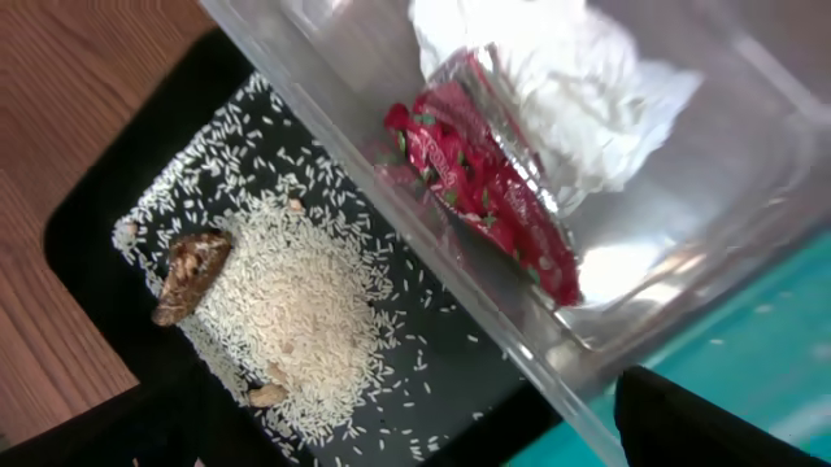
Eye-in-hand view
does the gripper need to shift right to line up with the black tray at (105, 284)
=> no
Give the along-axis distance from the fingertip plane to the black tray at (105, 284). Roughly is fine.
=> 16cm along the approach axis.
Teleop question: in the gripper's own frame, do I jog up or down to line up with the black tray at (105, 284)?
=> Go down.
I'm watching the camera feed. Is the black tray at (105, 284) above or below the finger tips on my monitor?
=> In the picture, the black tray at (105, 284) is above the finger tips.
